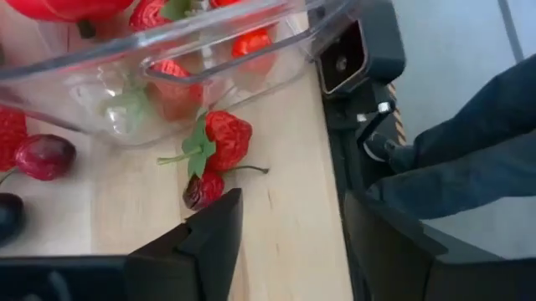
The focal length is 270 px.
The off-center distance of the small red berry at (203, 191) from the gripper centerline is 4 centimeters left.
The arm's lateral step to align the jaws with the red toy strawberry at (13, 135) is 13 centimeters left.
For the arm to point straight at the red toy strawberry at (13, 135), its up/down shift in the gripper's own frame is 2 centimeters up.
